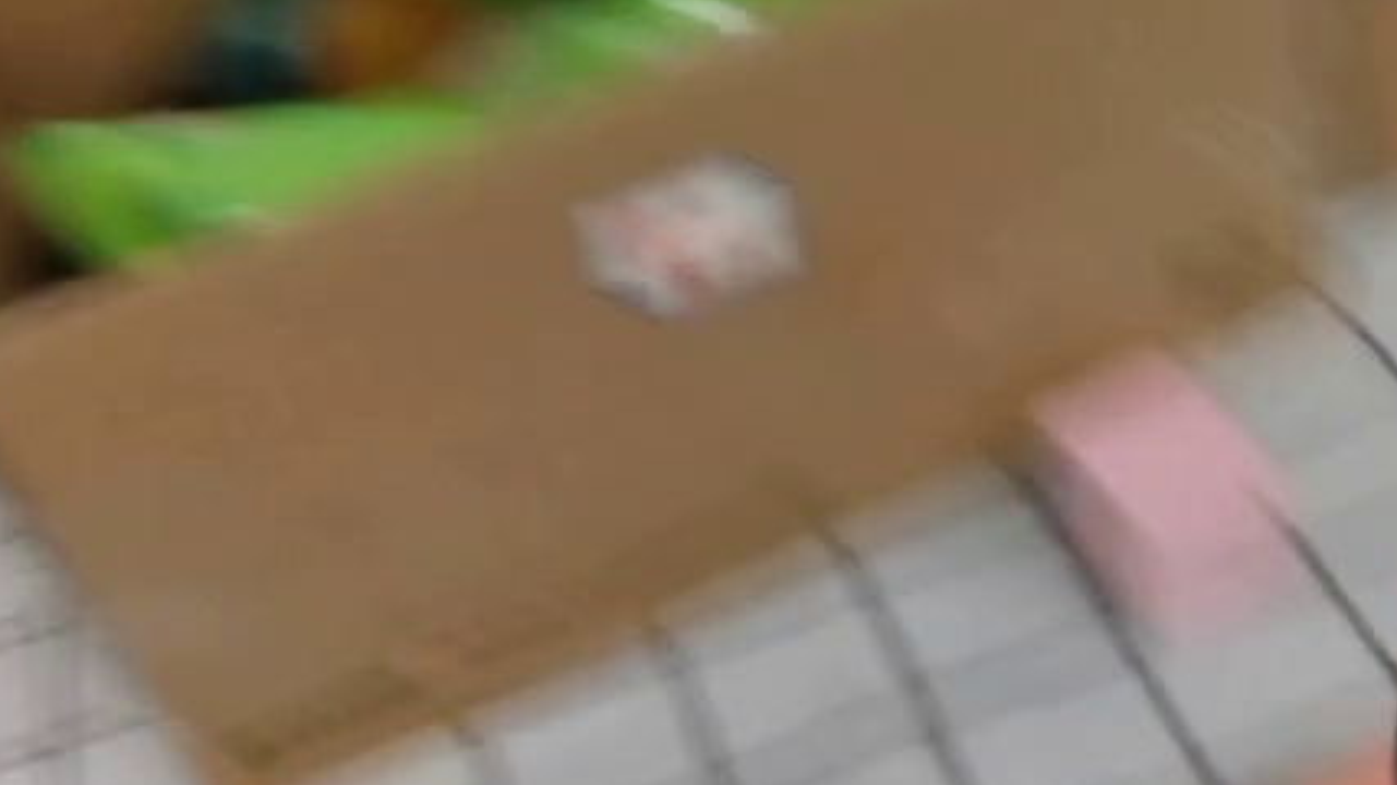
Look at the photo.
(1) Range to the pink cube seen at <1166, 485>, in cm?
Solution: Approximately 44.3 cm
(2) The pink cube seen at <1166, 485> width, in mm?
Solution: Approximately 48 mm
